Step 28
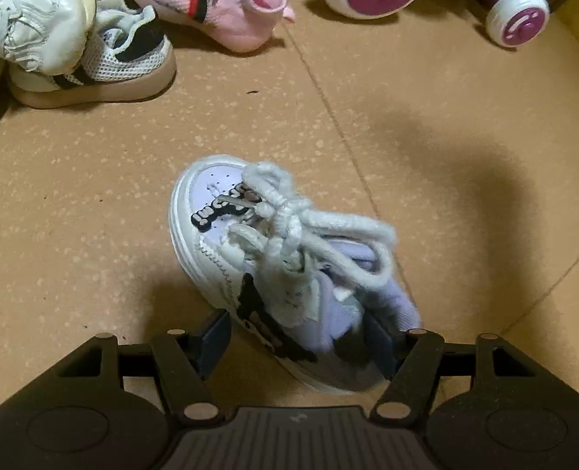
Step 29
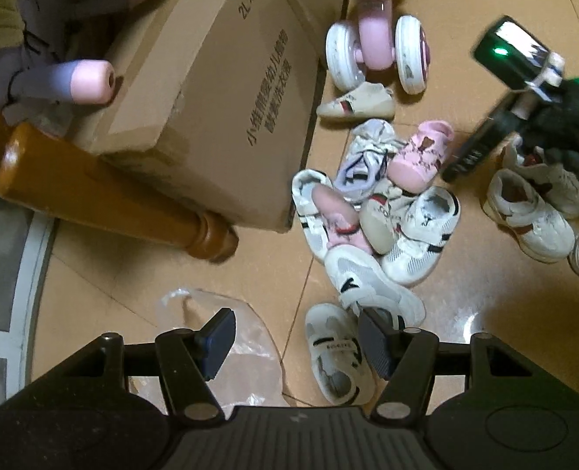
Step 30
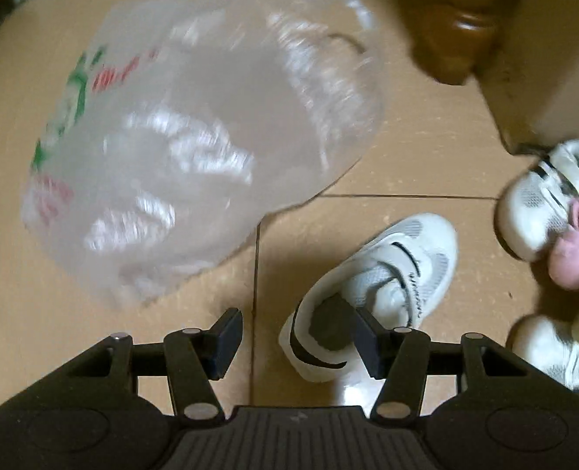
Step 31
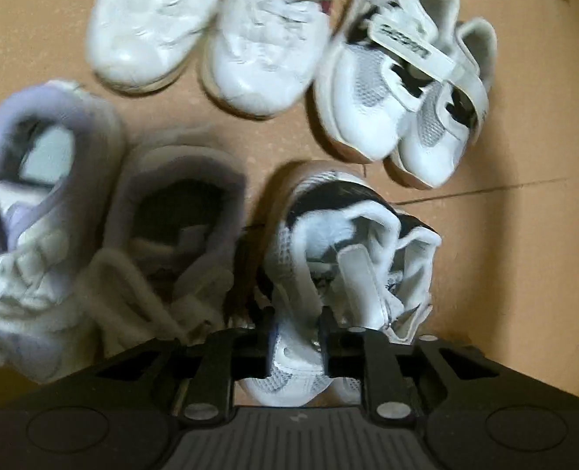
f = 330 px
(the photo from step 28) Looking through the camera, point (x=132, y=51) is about 18.1 cm away.
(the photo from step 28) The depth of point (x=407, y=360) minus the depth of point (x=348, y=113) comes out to -18.9 cm.
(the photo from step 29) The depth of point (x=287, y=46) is 46.9 cm.
